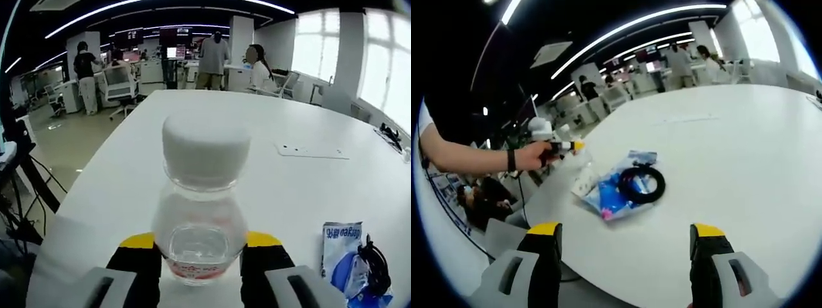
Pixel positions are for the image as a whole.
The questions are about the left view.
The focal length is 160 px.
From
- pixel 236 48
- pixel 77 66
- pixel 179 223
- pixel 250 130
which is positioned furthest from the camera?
pixel 236 48

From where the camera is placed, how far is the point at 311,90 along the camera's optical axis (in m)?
2.877

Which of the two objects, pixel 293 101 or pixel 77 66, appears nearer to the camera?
pixel 293 101

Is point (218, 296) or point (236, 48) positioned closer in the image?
point (218, 296)

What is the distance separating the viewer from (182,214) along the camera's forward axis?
0.230 feet

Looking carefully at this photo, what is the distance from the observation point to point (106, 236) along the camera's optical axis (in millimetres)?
179

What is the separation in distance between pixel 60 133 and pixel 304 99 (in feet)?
16.432

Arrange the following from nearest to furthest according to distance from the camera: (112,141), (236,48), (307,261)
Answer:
1. (307,261)
2. (112,141)
3. (236,48)

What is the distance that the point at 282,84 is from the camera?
2.879m

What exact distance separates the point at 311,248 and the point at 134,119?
0.570 m

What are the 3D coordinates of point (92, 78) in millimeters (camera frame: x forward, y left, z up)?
(2200, 2011, 1397)

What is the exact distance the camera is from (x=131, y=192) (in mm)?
253

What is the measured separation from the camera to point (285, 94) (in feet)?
8.900

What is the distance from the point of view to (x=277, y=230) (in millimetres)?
204

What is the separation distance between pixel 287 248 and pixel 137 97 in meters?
3.381

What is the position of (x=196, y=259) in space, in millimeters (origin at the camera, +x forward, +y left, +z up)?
(73, 4, -55)

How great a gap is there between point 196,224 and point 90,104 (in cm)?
338.9

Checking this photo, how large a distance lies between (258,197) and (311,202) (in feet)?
0.351

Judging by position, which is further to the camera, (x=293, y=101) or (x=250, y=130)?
(x=293, y=101)

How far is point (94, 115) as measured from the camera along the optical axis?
8.803 feet

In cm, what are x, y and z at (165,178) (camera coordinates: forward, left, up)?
(28.5, 7.2, -4.4)

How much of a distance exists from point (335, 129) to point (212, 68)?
2.272m

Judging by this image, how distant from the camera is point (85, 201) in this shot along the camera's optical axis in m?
0.221
